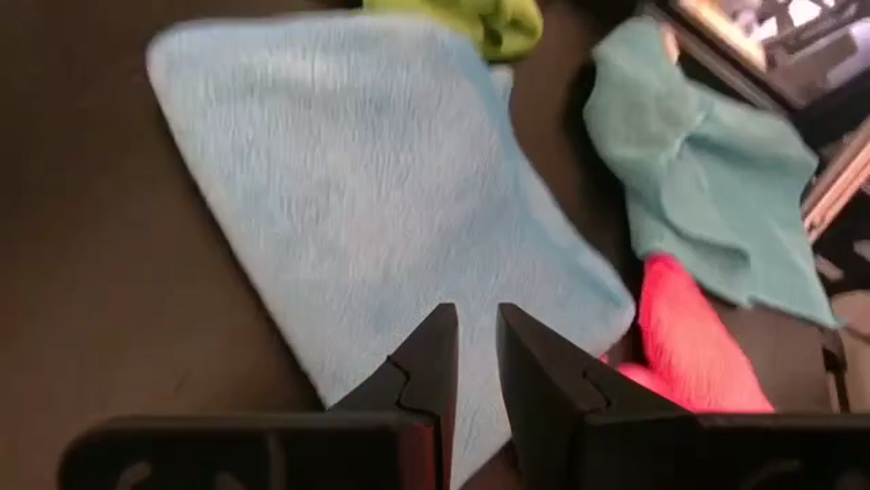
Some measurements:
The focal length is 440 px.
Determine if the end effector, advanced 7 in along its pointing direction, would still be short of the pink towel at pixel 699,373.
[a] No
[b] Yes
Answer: a
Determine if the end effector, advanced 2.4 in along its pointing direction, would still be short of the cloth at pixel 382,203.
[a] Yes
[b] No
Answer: a
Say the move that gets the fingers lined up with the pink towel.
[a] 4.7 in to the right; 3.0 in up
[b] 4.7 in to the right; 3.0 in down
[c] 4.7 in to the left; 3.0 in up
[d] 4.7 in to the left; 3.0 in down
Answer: b
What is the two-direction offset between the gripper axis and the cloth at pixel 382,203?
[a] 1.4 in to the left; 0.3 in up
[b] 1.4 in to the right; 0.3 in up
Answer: a
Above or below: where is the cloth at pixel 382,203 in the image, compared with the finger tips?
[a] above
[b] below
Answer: a
